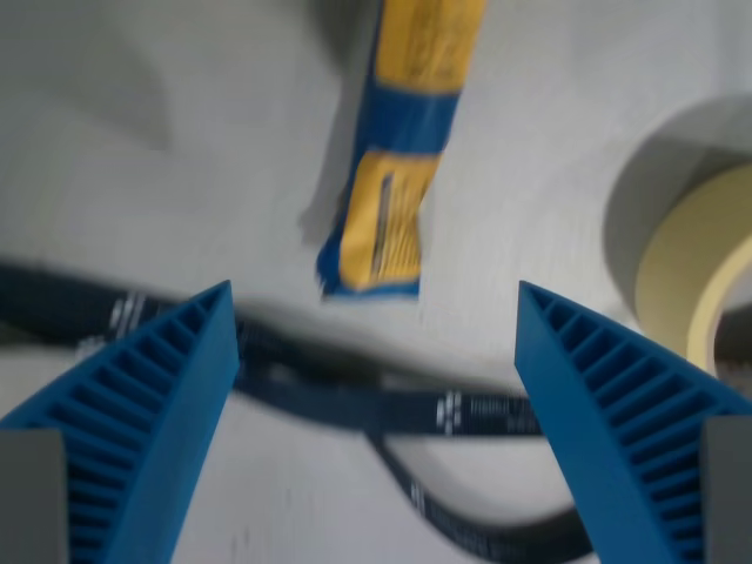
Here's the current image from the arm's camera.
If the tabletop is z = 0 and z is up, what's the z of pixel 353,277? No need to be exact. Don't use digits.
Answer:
one inch
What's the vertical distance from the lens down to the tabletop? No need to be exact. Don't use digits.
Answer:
eleven inches
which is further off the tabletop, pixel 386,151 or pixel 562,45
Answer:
pixel 386,151
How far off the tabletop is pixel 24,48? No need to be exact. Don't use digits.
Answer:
zero inches
